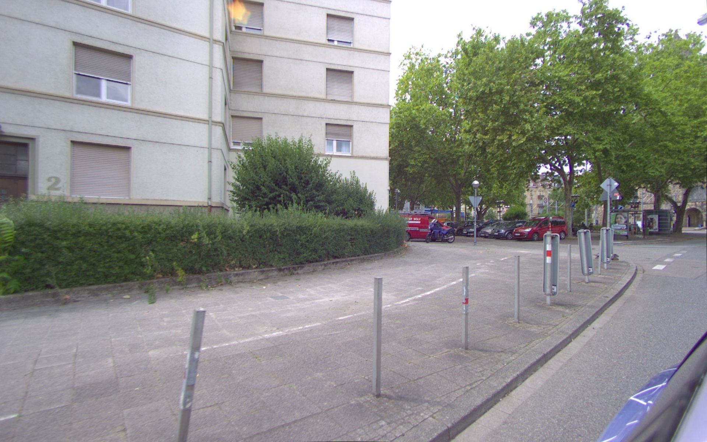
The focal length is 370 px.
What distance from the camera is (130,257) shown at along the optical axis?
20.7ft

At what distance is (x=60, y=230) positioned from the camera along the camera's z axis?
5.59 metres

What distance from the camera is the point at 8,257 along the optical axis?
518 centimetres

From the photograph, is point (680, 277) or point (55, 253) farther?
point (680, 277)

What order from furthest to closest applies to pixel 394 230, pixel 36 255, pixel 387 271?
pixel 394 230 → pixel 387 271 → pixel 36 255

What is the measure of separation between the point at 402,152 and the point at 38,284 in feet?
120

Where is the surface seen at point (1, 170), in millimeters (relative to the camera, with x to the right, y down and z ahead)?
(-10195, -1316, 10731)

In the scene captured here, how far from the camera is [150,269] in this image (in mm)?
6308

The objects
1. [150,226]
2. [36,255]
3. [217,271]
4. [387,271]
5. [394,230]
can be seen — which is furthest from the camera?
[394,230]

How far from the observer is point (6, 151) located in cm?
1079

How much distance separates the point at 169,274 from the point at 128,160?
7.62 metres

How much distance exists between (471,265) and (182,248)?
25.8ft

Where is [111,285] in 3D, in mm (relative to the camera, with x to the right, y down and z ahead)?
(-3908, 1080, 6011)

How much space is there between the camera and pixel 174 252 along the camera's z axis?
22.4 feet

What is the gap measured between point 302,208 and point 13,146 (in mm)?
9089

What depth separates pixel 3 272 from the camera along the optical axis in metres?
5.14

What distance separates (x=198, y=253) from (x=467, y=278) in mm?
5845

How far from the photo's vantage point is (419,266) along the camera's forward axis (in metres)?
10.2

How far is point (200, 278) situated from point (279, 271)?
187 centimetres

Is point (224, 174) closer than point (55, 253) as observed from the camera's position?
No

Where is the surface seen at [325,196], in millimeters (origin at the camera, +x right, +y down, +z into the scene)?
(-752, -627, 11686)

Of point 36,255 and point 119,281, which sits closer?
point 36,255

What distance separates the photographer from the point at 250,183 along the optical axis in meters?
10.9
